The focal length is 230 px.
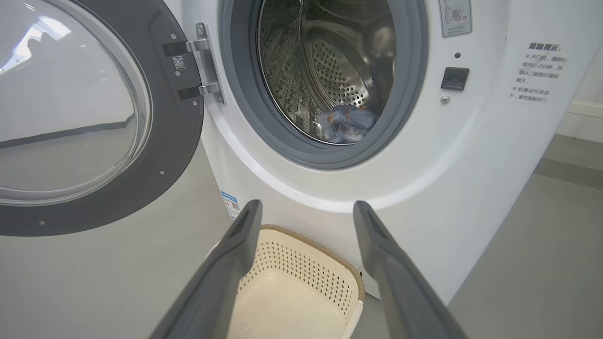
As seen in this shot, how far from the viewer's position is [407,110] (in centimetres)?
28.0

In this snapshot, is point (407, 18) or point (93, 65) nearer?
point (407, 18)

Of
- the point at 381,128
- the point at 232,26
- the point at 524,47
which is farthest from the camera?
the point at 232,26

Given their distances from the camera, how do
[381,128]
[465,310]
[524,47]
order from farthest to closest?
[465,310]
[381,128]
[524,47]

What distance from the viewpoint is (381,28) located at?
0.536 metres

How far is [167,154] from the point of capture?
449 millimetres

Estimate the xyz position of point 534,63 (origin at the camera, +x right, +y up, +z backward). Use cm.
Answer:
(19.9, 10.8, -18.3)

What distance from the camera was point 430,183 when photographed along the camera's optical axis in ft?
0.961

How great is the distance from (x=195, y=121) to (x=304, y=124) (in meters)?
0.288

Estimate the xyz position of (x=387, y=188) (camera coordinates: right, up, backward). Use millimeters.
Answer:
(133, 1, -352)

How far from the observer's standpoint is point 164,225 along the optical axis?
0.763m

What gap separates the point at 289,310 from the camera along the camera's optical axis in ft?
1.699

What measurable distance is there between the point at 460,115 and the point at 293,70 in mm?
554

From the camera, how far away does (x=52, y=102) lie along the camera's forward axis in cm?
31.5

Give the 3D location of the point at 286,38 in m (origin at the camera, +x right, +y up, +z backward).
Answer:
(-0.041, 0.426, -0.642)

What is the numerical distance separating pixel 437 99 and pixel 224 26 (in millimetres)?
345

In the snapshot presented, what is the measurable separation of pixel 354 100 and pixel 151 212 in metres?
0.782

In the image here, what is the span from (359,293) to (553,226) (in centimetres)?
70.6

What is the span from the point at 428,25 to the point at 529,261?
0.671 meters

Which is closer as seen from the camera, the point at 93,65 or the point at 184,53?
the point at 93,65

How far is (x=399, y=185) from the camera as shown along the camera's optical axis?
0.335 meters

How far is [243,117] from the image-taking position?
46.8 cm
